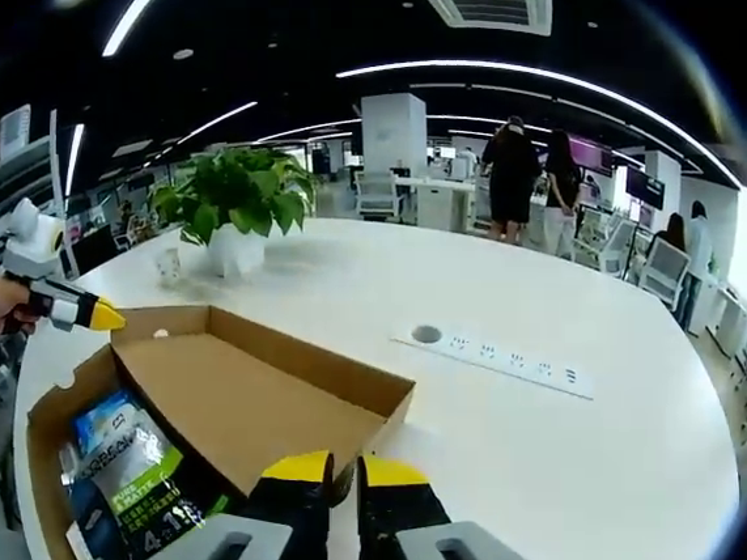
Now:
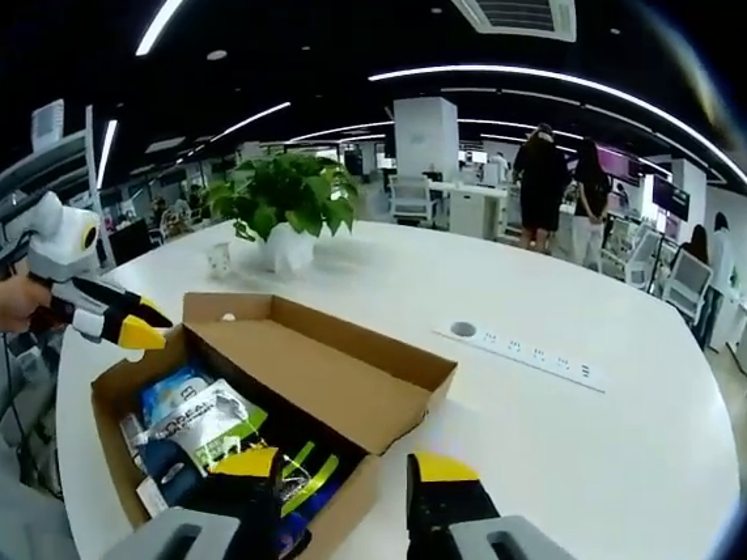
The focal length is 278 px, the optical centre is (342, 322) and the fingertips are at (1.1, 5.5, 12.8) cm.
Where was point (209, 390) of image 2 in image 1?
[132, 422]
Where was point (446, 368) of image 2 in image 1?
[403, 389]
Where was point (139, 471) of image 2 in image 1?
[68, 513]
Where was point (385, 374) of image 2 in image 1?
[332, 397]
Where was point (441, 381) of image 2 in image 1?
[397, 404]
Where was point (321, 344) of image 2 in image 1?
[261, 362]
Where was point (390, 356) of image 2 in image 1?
[339, 376]
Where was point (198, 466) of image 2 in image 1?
[114, 514]
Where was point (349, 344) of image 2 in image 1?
[294, 362]
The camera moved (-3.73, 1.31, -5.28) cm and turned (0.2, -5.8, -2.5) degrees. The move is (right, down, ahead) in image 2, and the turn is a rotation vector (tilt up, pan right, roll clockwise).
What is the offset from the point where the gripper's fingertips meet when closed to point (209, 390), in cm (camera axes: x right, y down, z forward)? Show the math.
Match in image 1: (132, 422)
Lens distortion: too large to triangulate
Depth ≈ 25.3 cm
Right of the camera ≈ -13.4 cm
Down from the camera ≈ 6.9 cm
From the fingertips = (right, down, depth) − fingertips = (-13.4, 6.9, 25.3) − (1.1, 5.5, 12.8) = (-14.5, 1.4, 12.5) cm
Is that point where the fingertips would close? no
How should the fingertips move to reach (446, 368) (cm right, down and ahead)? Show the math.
Match in image 1: (403, 389)
Lens distortion: small
With the camera's turn undone = (403, 389) rotated by (-0.2, 5.8, 2.5) degrees = (430, 395)
Parallax in y = 395 − 368 = 27 px
Pixels from centre = 395 − 322 = 73 px
Depth = (focal length × move down − pixels from centre × move ahead) / parallax = (278 × 1.31 − 73 × (-5.28)) / 27 = (364.18 − (-385.44)) / 27 = 749.62 / 27 = 27.8 cm
Right of the camera ≈ 11.1 cm
Down from the camera ≈ 4.8 cm
From the fingertips = (right, down, depth) − fingertips = (11.1, 4.8, 27.8) − (1.1, 5.5, 12.8) = (10.0, -0.7, 15.0) cm
Is that point where the fingertips would close? no
